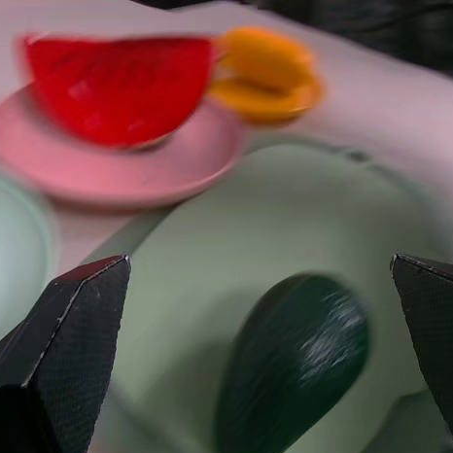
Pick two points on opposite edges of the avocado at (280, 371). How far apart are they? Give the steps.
Physical size: about 8.4 cm
Endpoints: (217, 448), (348, 291)
Apparent size = sqrt((348 - 217)^2 + (448 - 291)^2) = 204 px
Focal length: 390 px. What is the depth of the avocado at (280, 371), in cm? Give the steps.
Depth = focal length * physical size / apparent size = 390 * 8.4 / 204 = 16.1 cm
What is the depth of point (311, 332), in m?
0.151
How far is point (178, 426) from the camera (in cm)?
16.2
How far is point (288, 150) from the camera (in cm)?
34.8
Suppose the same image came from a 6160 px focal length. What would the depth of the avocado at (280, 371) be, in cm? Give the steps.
Depth = focal length * physical size / apparent size = 6160 * 8.4 / 204 = 253.6 cm
